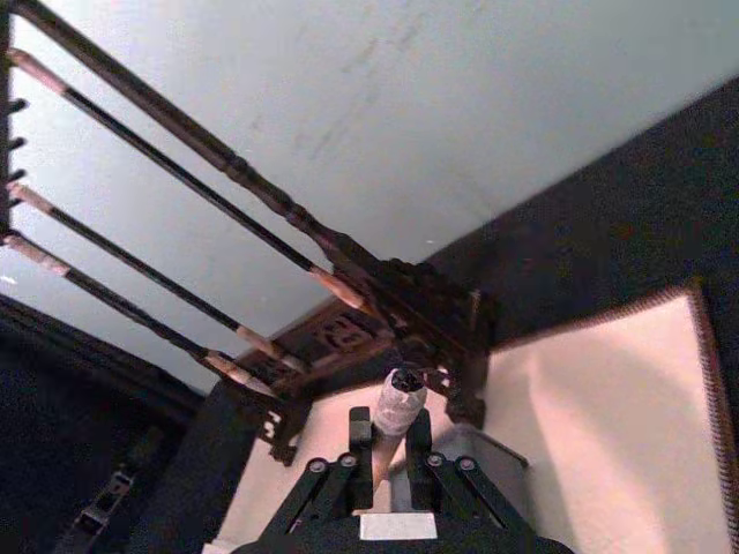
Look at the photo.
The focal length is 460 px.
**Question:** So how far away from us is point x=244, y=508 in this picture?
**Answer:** 19.4 inches

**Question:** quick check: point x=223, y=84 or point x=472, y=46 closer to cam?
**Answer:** point x=472, y=46

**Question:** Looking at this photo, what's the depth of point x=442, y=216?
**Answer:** 17.7 inches

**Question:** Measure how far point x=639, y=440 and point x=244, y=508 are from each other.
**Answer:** 16.9 inches

